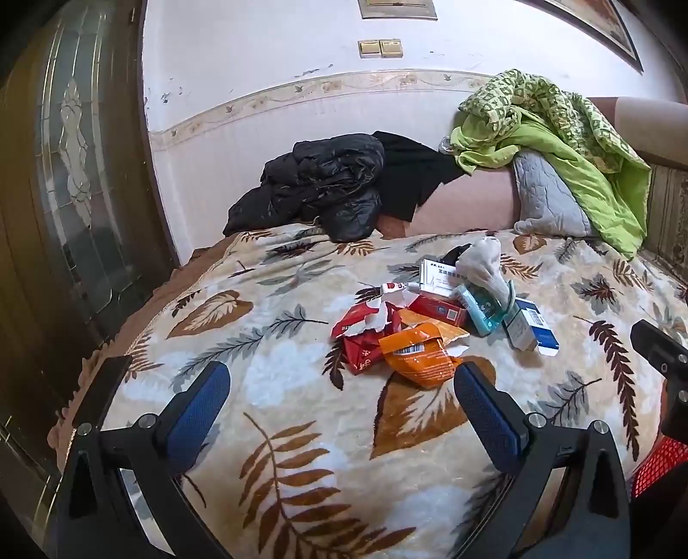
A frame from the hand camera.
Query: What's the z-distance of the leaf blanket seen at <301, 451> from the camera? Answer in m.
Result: 0.199 m
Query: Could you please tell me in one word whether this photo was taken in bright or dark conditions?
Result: Bright
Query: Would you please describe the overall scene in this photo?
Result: Two dark gripper jaws with blue inner pads reach toward a bed covered with a leaf-patterned blanket. A small pile of wrappers, boxes and other items sits near the middle, with dark clothing and a bright green cover heaped at the back. A pale wall with a decorative border stands behind, and a dark door with a glass panel is on the left.
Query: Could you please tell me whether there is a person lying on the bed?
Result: No, nobody is lying on the bed.
